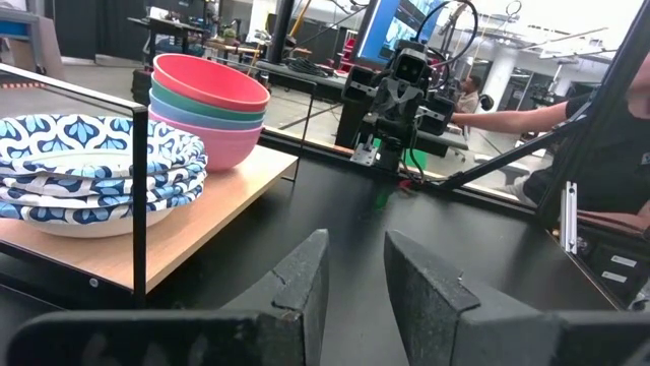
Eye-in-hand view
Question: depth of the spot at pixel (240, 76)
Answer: 49.0 cm

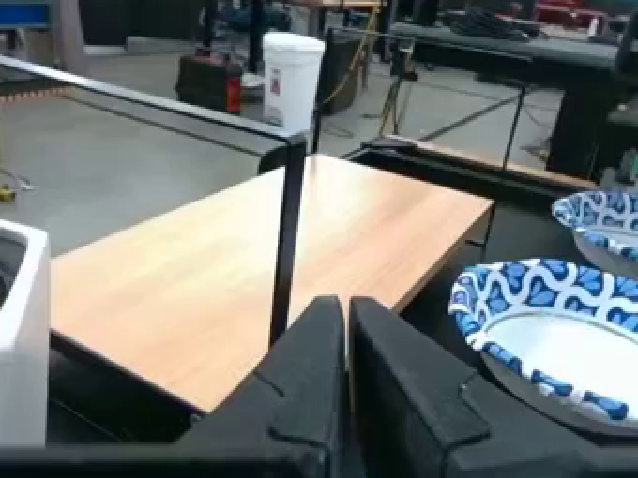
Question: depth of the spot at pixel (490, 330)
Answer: 43.9 cm

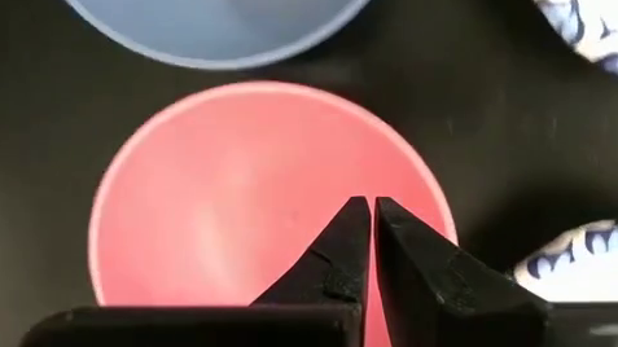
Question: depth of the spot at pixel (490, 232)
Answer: 22.9 cm

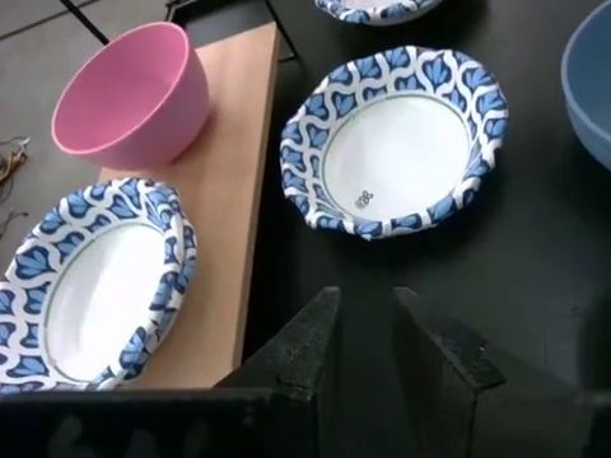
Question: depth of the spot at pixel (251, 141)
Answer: 37.5 cm

